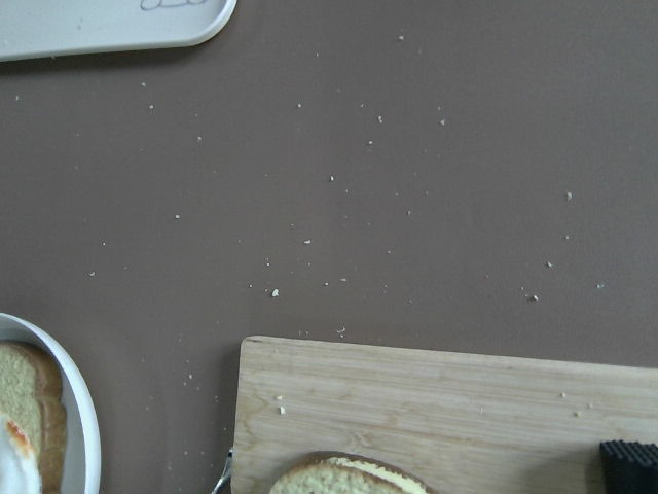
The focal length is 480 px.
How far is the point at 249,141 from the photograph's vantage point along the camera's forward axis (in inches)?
12.15

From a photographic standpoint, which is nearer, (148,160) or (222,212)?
(222,212)

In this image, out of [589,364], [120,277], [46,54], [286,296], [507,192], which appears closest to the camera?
[589,364]

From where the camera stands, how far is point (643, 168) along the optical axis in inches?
9.05

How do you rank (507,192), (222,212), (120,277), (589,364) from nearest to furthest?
1. (589,364)
2. (507,192)
3. (222,212)
4. (120,277)

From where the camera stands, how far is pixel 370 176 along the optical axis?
0.909ft

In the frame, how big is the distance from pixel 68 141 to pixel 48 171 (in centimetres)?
2.8

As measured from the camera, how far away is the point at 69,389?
32.4 centimetres

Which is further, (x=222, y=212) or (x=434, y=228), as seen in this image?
(x=222, y=212)

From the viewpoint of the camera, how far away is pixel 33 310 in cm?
35.2

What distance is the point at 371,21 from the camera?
29.1cm

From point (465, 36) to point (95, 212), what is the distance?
10.84 inches

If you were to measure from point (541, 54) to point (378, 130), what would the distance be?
9.5cm

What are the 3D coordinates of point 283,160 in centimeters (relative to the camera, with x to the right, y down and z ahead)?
(-3.0, -5.4, 29.8)

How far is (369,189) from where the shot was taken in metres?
0.28

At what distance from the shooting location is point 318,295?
278 millimetres

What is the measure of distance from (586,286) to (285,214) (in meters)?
0.17

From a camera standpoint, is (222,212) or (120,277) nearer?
(222,212)

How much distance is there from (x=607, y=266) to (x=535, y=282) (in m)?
0.03

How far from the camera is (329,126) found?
0.29 metres

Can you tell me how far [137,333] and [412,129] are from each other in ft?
0.73

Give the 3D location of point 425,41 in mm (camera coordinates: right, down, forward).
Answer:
(55, -119, 277)

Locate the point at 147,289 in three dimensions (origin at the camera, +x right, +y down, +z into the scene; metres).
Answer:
(-0.123, 0.030, 0.320)
